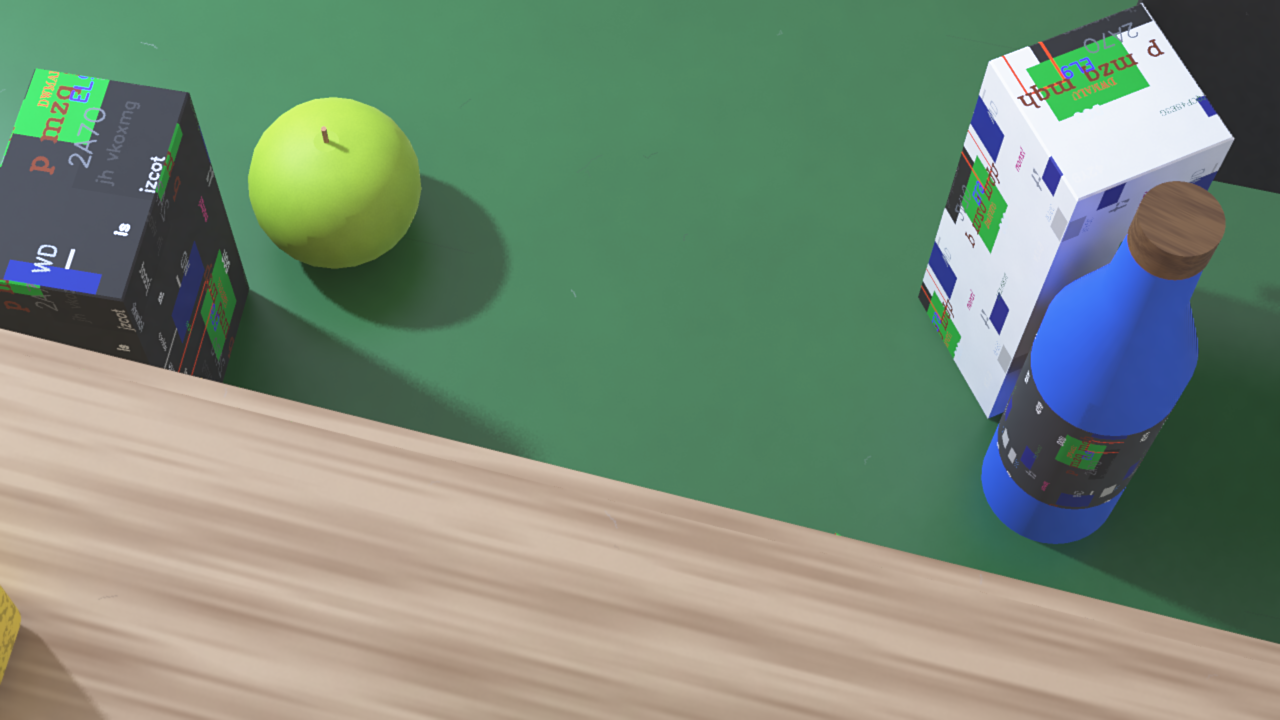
less depth (the box near 117,227 vs the spot at pixel 26,55): the box near 117,227
the bottle near 1104,373 z distance from camera: 77.8 cm
range the bottle near 1104,373 to the box near 117,227: 37.4 cm
the spot at pixel 1070,367 / the spot at pixel 662,501 distance: 43.8 cm
the spot at pixel 912,423 depth estimate: 93.6 cm
measured depth of the spot at pixel 1111,165: 77.2 cm
the spot at pixel 1070,367 camera range: 78.7 cm
depth of the spot at pixel 330,228: 91.2 cm
